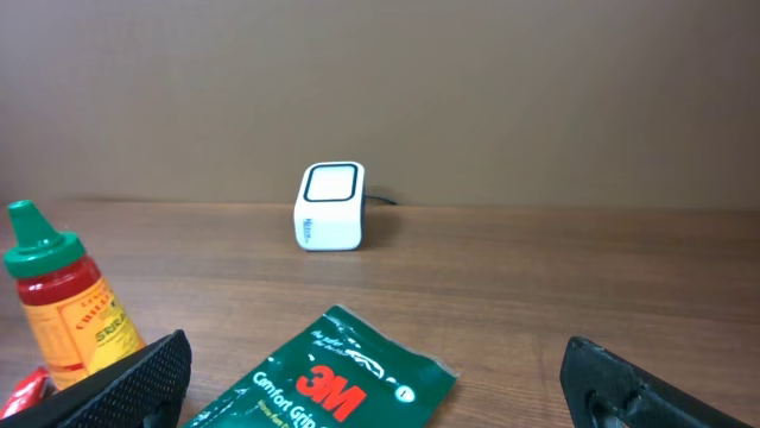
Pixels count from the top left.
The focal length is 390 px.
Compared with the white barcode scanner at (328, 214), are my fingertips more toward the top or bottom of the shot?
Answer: bottom
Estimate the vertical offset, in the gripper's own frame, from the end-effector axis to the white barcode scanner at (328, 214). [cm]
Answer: down by 14.0
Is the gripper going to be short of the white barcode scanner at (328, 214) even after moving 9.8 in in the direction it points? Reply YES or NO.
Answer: YES
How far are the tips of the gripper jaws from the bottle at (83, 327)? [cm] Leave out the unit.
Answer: 25.7
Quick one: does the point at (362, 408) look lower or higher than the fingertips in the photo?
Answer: lower
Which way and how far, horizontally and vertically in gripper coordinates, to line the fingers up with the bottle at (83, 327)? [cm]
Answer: left by 19.7, then down by 10.5
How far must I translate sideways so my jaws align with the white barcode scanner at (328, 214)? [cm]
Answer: left by 6.6
